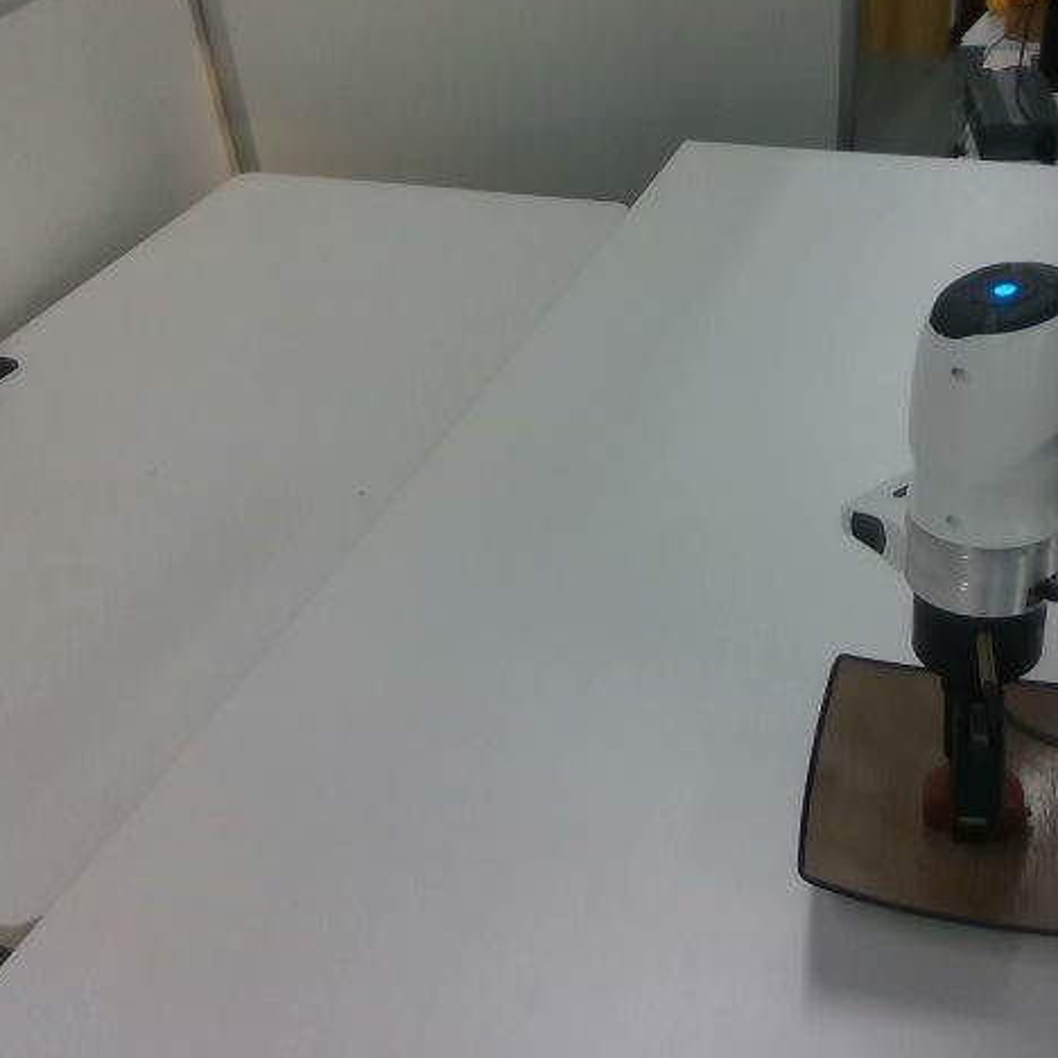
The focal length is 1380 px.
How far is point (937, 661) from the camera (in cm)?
79.2
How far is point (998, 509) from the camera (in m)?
0.715
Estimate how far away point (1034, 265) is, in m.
0.700
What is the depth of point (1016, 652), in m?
0.774
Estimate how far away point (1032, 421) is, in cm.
68.2
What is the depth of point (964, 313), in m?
0.684
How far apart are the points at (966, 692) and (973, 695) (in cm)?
0.4
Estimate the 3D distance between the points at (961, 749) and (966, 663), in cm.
4.8
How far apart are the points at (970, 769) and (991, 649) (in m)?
0.070
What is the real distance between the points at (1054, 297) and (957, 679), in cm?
23.2
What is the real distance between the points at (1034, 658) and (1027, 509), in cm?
11.4
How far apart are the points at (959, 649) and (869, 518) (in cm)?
9.0
